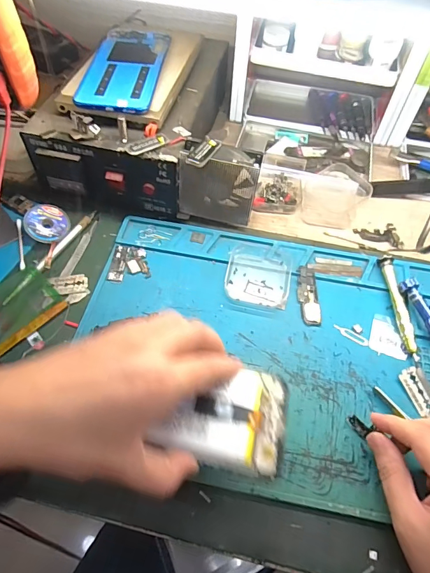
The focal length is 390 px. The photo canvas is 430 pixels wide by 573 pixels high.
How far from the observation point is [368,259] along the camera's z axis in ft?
1.373

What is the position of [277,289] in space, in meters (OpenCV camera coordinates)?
(0.063, 0.003, 0.392)

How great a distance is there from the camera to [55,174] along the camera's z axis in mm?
415

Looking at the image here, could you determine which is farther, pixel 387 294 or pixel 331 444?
pixel 387 294

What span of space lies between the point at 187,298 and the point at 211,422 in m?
0.145

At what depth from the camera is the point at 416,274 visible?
16.15 inches

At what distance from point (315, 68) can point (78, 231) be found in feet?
1.160

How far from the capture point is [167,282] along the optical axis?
395 mm

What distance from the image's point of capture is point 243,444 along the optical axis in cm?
26.1

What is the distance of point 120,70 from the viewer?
16.43 inches

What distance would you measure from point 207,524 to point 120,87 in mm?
408

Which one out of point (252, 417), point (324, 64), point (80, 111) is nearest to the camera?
point (252, 417)

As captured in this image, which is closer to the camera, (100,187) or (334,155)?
(100,187)

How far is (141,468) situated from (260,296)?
0.209m

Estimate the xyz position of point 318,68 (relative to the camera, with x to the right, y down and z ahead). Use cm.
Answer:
(13.0, -27.2, 48.2)

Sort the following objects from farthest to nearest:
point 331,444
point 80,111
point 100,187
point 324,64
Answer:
point 324,64 → point 100,187 → point 80,111 → point 331,444

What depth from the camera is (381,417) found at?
0.305m

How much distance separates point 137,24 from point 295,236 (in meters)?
0.399

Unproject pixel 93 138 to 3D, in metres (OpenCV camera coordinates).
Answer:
(-0.120, -0.146, 0.380)

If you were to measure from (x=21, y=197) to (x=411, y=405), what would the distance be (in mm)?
450

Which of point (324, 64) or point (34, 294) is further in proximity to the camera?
point (324, 64)

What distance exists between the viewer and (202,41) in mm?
482

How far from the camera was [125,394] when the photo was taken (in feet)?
0.691
